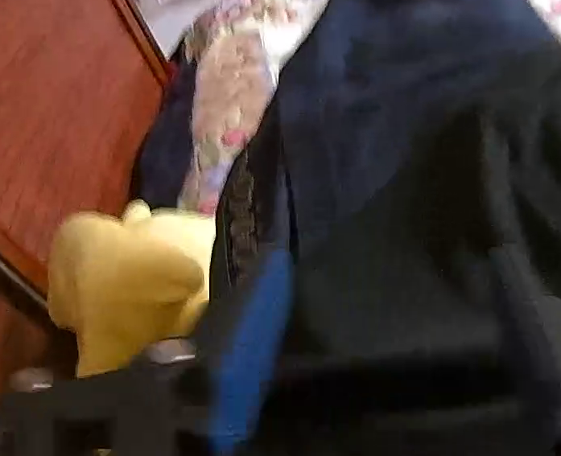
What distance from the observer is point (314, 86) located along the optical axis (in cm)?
23.4

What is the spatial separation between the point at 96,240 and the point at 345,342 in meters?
0.301

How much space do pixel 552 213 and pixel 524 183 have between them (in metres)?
0.017

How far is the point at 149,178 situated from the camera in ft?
2.632

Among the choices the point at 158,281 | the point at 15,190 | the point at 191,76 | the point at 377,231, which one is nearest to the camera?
the point at 377,231

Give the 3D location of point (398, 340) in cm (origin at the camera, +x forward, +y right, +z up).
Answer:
(15.5, 3.6, -3.7)

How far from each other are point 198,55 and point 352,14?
2.973ft

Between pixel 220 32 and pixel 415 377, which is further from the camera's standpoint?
pixel 220 32

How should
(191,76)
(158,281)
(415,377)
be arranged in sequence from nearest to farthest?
(415,377) < (158,281) < (191,76)

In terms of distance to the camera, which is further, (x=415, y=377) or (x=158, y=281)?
(x=158, y=281)

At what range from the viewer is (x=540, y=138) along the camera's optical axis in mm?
177

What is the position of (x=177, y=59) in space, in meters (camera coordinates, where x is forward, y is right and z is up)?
(1.180, -0.270, 0.408)

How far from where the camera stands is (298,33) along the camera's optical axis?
103.3cm

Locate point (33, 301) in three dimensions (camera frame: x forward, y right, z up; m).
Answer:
(0.529, -0.292, -0.096)

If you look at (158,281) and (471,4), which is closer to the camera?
(471,4)

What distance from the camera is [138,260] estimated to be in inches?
15.19

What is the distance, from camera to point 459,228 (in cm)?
16.8

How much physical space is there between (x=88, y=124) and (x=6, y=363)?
44.4 centimetres

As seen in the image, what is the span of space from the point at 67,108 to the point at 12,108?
13.4 cm

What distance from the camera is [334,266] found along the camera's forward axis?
18.3 cm

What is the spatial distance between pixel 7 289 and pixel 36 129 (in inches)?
9.93

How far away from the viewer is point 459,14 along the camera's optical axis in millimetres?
221

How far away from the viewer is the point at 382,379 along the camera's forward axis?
148 millimetres
